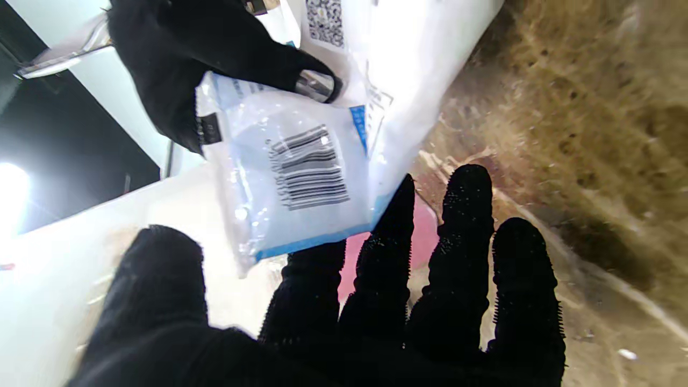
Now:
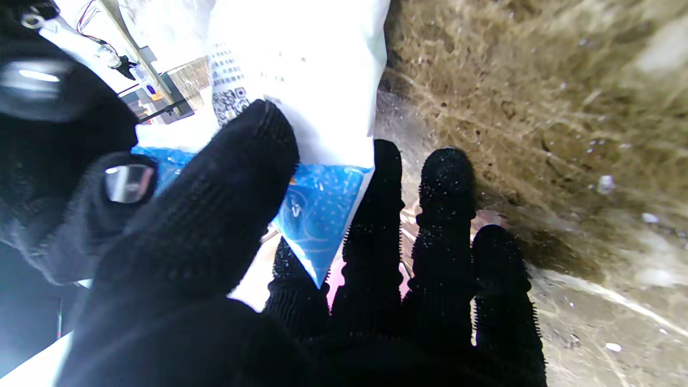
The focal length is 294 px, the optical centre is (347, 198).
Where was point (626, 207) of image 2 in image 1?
out of view
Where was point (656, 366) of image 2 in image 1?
[666, 385]
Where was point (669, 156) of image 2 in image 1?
out of view
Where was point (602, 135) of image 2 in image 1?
out of view
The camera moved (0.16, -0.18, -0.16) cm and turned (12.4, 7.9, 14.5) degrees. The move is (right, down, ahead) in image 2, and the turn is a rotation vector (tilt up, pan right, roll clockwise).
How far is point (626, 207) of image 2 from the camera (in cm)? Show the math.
Same point in image 1: out of view, so can't triangulate
Depth ≈ 7.2 cm
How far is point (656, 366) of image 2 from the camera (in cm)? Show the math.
Same point in image 1: (666, 385)
Lens distortion: too large to triangulate
Depth ≈ 9.2 cm
